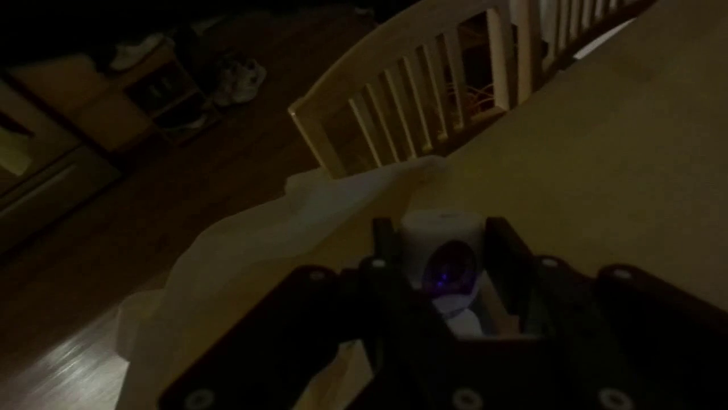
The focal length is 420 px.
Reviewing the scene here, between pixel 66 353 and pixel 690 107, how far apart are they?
2320 mm

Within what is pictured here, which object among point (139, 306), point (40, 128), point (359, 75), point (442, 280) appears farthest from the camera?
point (40, 128)

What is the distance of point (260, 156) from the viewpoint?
216.7 cm

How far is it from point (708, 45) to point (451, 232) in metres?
0.815

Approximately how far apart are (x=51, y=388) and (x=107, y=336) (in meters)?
0.285

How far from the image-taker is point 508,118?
2.355 feet

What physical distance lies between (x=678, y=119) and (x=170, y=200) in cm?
213.7

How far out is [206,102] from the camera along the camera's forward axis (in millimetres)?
2355

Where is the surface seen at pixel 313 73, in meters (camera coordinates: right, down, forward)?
(-0.306, -0.763, 2.401)

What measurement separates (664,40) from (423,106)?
0.427 metres

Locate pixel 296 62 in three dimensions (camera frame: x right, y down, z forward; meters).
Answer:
(-0.419, -0.861, 2.494)

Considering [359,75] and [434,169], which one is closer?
[434,169]

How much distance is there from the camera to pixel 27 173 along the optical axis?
7.086 ft

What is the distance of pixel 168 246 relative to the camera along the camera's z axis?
201.0cm

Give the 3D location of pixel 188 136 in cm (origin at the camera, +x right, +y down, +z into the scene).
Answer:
(-100.9, -39.5, 237.0)

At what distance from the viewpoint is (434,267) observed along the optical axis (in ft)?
0.529

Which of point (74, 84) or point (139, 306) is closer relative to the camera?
point (139, 306)

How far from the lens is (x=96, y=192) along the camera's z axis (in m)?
2.366

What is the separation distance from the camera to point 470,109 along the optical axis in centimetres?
87.1

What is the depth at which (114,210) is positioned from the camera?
2.236 meters

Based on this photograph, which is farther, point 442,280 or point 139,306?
point 139,306

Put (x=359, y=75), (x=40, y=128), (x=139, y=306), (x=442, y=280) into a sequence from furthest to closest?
1. (x=40, y=128)
2. (x=359, y=75)
3. (x=139, y=306)
4. (x=442, y=280)

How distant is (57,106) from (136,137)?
408 mm
